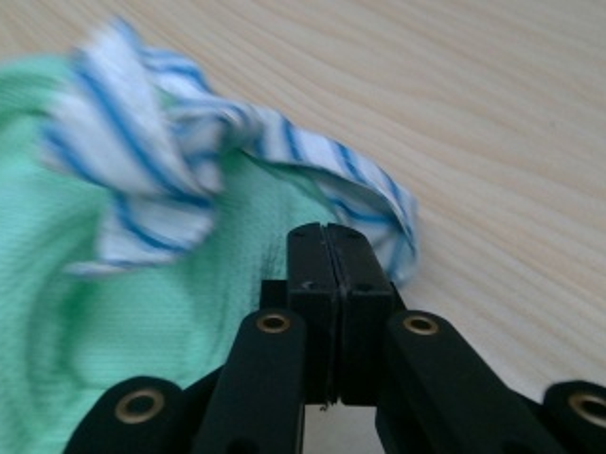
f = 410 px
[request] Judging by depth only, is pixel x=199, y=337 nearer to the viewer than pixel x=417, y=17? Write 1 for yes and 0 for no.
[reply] 1
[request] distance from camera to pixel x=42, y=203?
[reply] 11.9 cm
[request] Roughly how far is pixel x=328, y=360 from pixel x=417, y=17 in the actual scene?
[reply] 19.2 cm
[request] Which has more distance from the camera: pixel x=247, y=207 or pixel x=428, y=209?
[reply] pixel x=428, y=209
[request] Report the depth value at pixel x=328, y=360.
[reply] 7.8 cm
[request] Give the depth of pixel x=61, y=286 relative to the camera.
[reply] 10.2 cm
